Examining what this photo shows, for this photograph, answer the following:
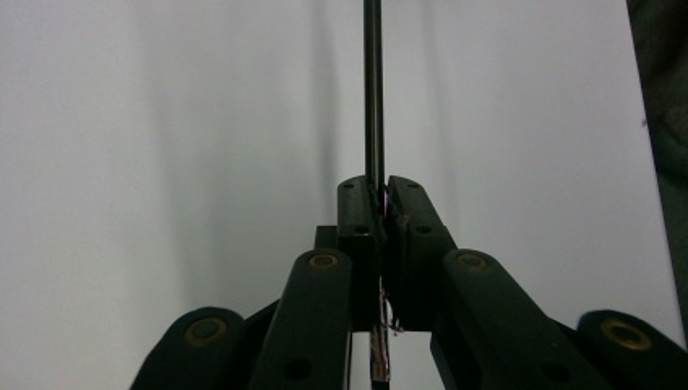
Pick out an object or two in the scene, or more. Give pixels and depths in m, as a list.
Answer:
- rod (374, 90): 0.101 m

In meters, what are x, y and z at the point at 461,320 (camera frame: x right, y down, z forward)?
(0.021, 0.022, 0.062)

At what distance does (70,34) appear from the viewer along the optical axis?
7.79 inches

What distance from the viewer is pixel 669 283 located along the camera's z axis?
0.175 meters

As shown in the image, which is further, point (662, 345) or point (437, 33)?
point (437, 33)

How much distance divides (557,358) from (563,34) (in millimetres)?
181

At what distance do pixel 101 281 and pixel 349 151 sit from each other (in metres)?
0.162

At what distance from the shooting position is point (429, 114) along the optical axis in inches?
7.18

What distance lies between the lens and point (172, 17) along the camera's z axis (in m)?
0.192

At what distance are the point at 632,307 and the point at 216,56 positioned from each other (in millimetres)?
253

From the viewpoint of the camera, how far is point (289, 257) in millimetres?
192

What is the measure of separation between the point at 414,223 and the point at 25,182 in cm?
23.7

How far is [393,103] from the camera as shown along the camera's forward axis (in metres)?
0.184

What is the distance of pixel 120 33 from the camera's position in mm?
195

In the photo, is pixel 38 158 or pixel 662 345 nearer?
pixel 662 345

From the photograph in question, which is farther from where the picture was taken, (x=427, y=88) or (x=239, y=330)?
(x=427, y=88)

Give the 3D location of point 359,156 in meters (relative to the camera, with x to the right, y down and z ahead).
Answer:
(0.008, -0.020, 0.186)

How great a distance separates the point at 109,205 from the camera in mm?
200
